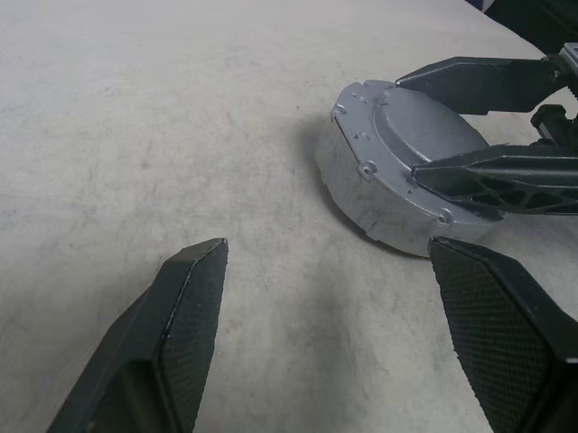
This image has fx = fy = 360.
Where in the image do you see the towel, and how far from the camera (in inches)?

Not in the image.

Find the shallow grey metal housing. Give the pixel, then the depth in inches.

<366, 203>, 5.5 in

I need the depth offset of the surface at <275, 25> relative to the surface at <57, 399>, please.

Approximately 6.9 in.

